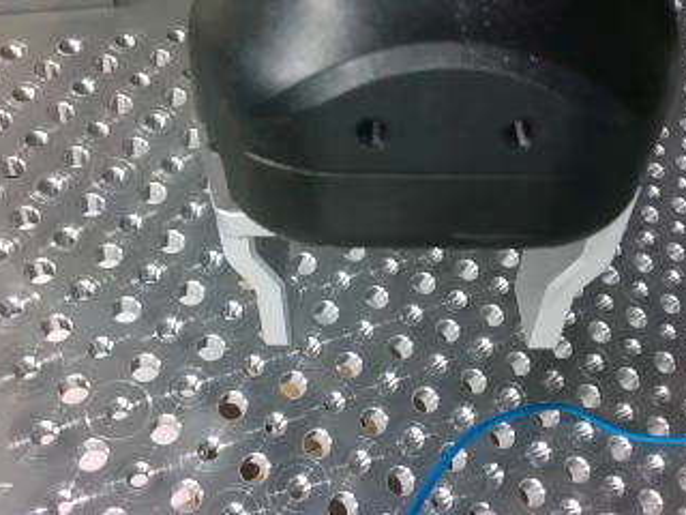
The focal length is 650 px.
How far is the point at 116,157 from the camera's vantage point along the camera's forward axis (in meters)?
0.230

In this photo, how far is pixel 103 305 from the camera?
20.4 centimetres

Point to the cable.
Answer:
[582, 415]

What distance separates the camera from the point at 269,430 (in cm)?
19.7

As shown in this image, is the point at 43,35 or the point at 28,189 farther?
the point at 43,35

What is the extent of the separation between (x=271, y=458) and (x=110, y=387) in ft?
0.168

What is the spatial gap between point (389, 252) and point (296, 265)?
3.5cm

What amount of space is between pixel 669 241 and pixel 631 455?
0.100 metres

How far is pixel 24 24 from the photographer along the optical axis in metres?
0.248

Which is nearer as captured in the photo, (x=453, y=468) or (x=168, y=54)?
(x=453, y=468)

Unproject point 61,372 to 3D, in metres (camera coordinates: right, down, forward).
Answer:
(-0.081, 0.033, 0.192)

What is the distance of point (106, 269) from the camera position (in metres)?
0.210

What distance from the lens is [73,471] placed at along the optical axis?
18.0 centimetres

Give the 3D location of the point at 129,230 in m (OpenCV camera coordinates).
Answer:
(-0.070, -0.009, 0.218)

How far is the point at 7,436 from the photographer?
7.11 inches

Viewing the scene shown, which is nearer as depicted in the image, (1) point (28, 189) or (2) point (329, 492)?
(2) point (329, 492)

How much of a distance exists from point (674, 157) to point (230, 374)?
22.8 cm

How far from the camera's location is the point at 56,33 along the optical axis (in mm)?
250
